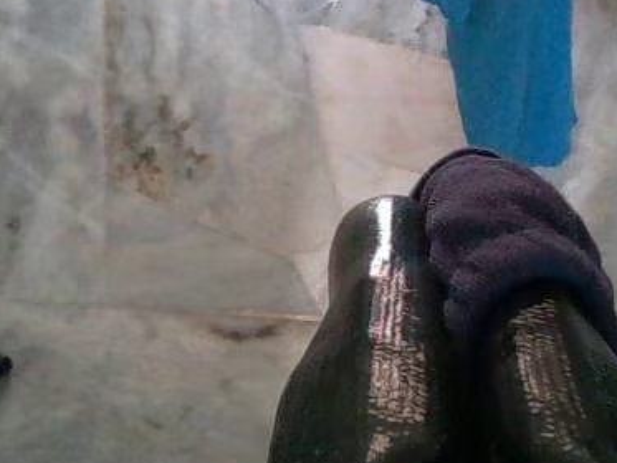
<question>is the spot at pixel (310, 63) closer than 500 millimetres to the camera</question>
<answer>no</answer>
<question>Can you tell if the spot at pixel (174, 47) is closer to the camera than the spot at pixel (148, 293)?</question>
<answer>no</answer>
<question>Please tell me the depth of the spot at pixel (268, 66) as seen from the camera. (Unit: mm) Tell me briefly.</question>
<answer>Estimated at 1006 millimetres.</answer>
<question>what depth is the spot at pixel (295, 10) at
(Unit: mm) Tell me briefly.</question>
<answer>That's 1060 millimetres.</answer>
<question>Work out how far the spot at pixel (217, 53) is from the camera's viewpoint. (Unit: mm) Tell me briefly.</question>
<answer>I'd estimate 1034 millimetres.</answer>
